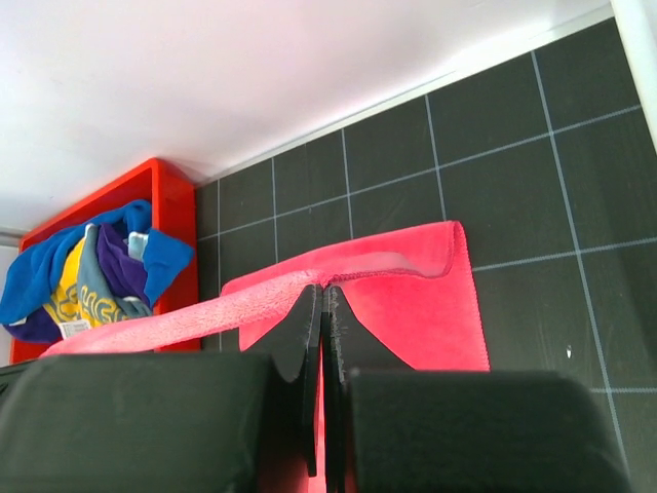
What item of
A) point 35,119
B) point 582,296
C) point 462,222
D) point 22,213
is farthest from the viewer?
point 22,213

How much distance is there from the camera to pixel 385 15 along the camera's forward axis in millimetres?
347

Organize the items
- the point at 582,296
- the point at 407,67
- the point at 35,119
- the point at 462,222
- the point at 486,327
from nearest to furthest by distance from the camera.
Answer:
the point at 582,296, the point at 486,327, the point at 462,222, the point at 407,67, the point at 35,119

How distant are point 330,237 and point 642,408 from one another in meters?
0.314

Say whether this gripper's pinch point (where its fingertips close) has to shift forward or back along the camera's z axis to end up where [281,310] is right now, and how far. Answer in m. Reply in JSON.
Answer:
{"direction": "forward", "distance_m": 0.021}

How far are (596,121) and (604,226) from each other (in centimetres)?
9.0

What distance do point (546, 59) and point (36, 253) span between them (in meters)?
0.816

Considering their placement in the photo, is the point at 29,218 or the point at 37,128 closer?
the point at 37,128

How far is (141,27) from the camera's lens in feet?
1.115

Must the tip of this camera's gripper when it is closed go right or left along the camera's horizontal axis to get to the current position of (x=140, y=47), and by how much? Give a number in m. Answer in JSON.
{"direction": "left", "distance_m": 0.169}

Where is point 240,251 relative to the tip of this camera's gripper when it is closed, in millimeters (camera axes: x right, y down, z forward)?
(-117, -11, 391)

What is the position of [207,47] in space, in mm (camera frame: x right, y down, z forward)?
(-113, -183, 367)

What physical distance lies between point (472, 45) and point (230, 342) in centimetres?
44.1

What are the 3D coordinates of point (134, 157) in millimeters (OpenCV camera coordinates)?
(-266, -121, 545)

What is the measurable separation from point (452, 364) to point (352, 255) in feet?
0.472

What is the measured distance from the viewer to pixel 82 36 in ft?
1.132

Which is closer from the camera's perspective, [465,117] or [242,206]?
[465,117]

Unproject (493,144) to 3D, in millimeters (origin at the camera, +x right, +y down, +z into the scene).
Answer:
(154, -96, 379)

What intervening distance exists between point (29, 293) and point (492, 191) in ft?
2.432

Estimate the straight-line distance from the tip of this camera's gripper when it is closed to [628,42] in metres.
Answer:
0.249

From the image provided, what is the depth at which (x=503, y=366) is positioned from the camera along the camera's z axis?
0.345m

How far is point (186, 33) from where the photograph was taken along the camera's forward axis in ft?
1.146

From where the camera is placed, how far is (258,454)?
1.56 inches

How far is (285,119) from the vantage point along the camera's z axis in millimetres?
483

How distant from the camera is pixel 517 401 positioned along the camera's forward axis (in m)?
0.032

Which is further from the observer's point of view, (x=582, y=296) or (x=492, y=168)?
(x=492, y=168)

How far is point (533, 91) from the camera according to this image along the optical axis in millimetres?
366
